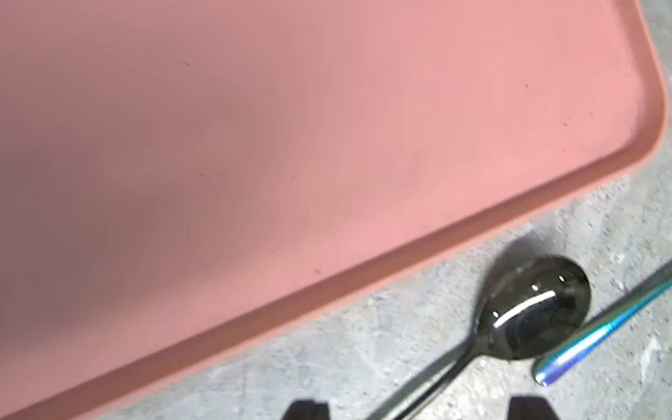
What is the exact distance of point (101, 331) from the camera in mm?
209

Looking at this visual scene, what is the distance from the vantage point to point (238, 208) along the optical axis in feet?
0.709

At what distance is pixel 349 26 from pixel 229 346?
12.7 cm

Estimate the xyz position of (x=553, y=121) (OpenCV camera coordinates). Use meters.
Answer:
(0.107, -0.040, 0.241)

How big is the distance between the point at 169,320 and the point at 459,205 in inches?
4.80

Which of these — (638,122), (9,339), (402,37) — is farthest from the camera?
(638,122)

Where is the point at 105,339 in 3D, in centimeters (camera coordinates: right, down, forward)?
(-7.8, 4.0, 20.9)

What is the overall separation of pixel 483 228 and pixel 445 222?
0.017 m

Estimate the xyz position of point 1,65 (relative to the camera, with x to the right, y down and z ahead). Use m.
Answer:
(-0.116, -0.049, 0.201)

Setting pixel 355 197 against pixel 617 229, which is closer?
pixel 355 197

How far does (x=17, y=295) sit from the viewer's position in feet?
0.671

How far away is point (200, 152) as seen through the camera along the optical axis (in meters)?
0.213

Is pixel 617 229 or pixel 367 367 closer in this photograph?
pixel 367 367

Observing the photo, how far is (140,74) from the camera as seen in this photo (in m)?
0.209

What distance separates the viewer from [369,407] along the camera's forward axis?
0.228 meters

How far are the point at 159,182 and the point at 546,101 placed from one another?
6.83 inches

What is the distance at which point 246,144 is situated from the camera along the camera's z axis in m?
0.216

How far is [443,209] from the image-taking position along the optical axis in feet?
0.757

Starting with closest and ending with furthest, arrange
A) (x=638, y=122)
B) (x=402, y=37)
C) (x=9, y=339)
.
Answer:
(x=9, y=339)
(x=402, y=37)
(x=638, y=122)

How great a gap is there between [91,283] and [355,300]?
0.097 m

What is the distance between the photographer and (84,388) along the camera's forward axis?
20.7 cm

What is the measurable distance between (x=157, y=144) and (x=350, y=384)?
0.382 ft
